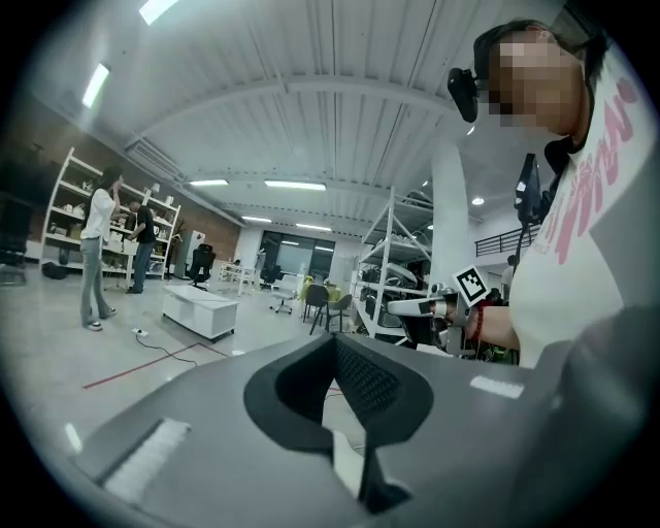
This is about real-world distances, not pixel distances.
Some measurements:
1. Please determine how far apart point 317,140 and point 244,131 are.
113.9 cm
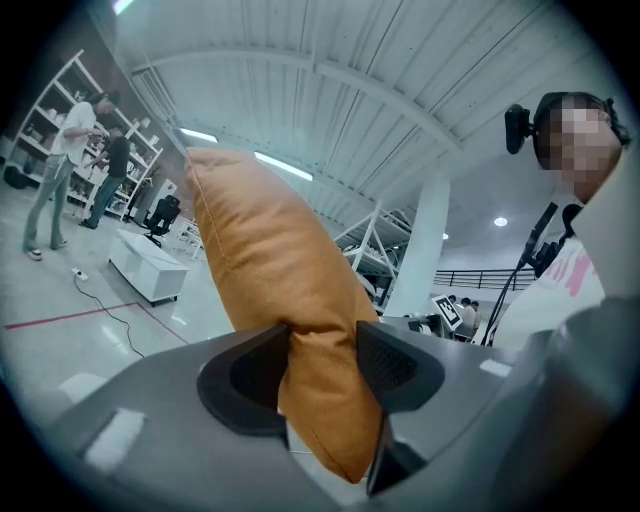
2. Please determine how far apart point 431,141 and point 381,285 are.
527.0 cm
